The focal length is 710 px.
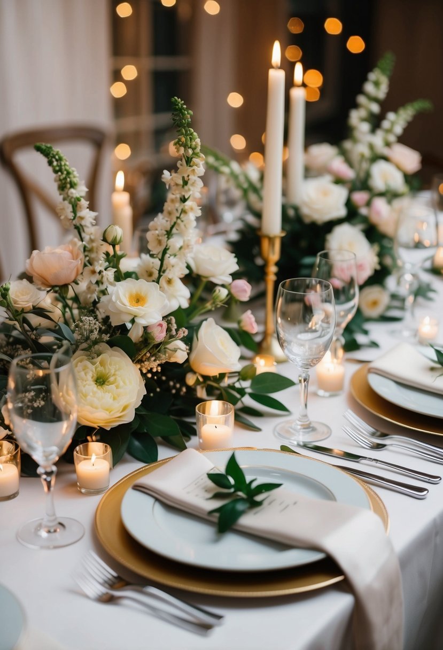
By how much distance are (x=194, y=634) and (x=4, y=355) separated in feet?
1.64

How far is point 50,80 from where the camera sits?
10.7 feet

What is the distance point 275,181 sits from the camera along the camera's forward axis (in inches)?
50.7

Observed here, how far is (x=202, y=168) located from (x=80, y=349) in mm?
308

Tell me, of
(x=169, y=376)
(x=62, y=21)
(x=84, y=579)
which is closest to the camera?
(x=84, y=579)

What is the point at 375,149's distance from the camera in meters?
1.80

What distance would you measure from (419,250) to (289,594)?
39.1 inches

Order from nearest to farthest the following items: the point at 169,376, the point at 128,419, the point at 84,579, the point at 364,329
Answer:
the point at 84,579, the point at 128,419, the point at 169,376, the point at 364,329

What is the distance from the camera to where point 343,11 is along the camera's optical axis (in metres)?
4.79

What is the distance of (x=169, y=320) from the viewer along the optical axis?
1041mm

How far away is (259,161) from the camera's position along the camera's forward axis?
1.99 metres

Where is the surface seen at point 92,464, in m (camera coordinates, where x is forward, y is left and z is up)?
(0.92, 0.17, -0.18)

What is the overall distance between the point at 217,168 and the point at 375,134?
0.53 meters

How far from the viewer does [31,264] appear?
3.27 feet

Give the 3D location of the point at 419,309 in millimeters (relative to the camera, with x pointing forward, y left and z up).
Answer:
(1654, -459, 37)

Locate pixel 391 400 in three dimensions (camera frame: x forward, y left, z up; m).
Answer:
(1.12, -0.27, -0.12)

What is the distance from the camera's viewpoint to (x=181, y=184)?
1012 mm

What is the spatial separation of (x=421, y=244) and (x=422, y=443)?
2.03 ft

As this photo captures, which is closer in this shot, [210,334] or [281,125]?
[210,334]

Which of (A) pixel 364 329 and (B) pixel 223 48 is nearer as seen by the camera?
(A) pixel 364 329

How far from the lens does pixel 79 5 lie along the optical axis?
3.29 m

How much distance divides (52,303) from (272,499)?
0.54 metres

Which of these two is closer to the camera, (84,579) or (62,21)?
(84,579)
